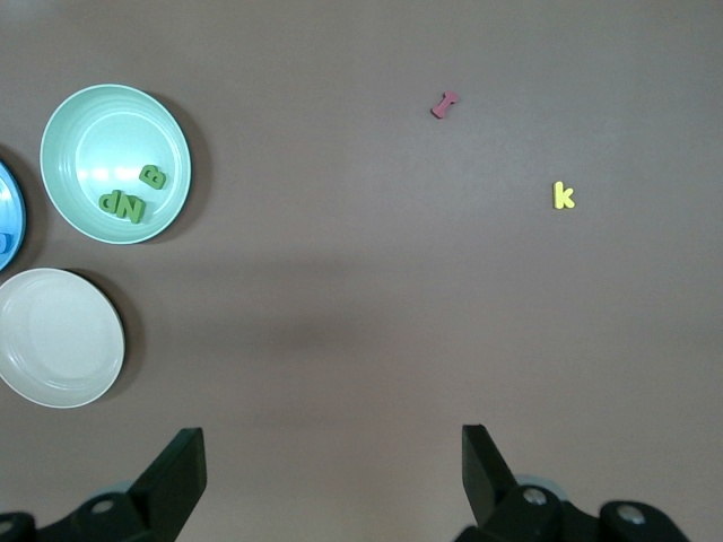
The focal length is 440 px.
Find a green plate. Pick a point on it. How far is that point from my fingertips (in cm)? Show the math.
Where the fingertips would meet: at (335, 431), depth ≈ 16.4 cm
Green plate: at (109, 136), depth ≈ 56.6 cm
Ahead = object depth − fingertip depth = 56.6 − 16.4 = 40.2 cm
Right of the fingertips ≈ -32.2 cm
Down from the fingertips ≈ -23.8 cm
Distance = √(ahead² + right² + down²) = √(40.2² + (-32.2)² + (-23.8)²) = 56.7 cm
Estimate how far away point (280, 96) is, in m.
0.55
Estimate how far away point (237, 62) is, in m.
0.55
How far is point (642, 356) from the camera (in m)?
0.57
